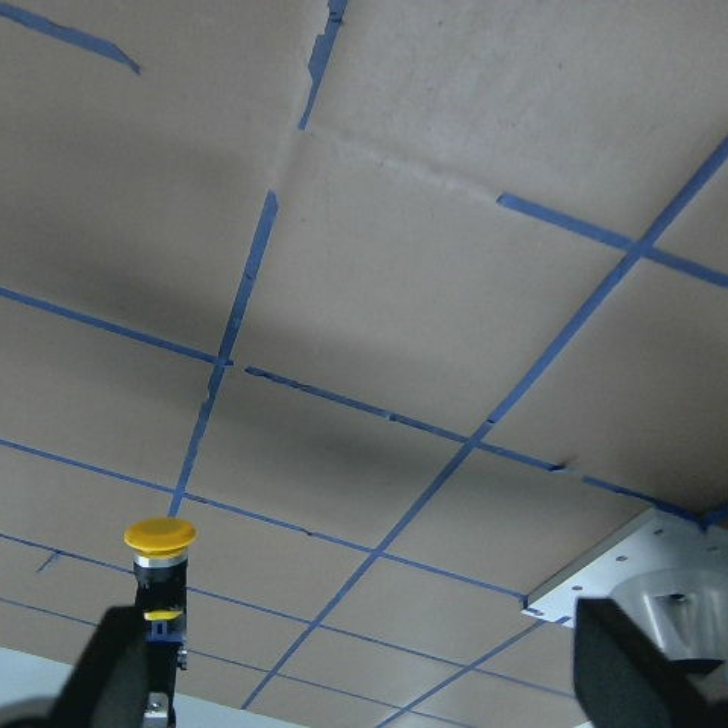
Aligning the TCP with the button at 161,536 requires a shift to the left.
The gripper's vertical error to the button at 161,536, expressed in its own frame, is 3.7 inches down.
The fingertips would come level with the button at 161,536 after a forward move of 12.3 inches.
